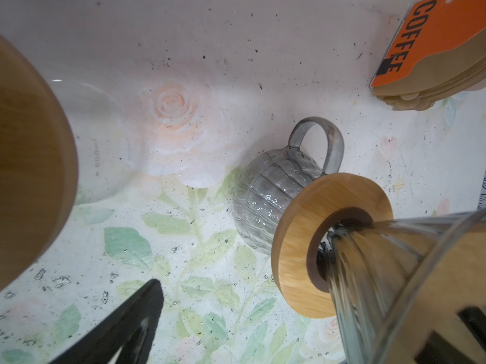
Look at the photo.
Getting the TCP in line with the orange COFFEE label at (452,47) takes 0.18 m right and 0.10 m up.
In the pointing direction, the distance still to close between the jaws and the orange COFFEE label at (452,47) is 0.16 m.
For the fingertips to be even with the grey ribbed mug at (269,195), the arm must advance 0.09 m.
